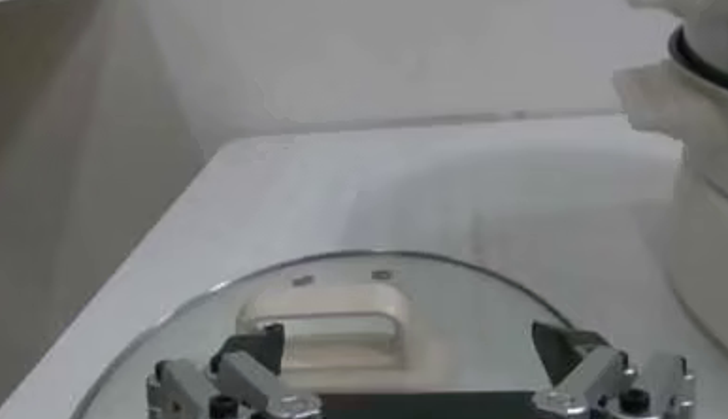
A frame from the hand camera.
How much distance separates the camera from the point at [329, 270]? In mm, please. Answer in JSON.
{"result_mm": 436}
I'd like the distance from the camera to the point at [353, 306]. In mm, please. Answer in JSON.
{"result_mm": 294}
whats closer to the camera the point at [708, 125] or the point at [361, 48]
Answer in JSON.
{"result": "point at [708, 125]"}
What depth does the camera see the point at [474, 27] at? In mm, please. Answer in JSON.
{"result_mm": 631}
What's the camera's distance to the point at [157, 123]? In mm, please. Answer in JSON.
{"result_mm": 736}
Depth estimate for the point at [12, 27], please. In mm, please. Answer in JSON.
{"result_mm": 705}
